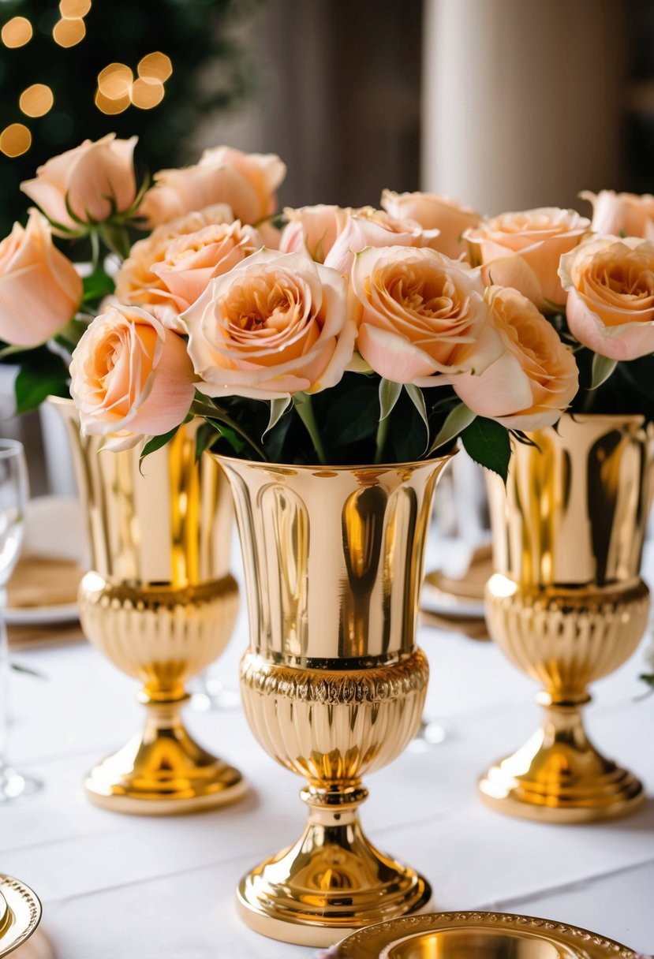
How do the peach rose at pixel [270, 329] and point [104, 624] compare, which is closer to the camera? the peach rose at pixel [270, 329]
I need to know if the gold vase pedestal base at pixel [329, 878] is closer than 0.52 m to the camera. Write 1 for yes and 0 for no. 0
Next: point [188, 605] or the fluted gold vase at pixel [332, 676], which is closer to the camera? the fluted gold vase at pixel [332, 676]
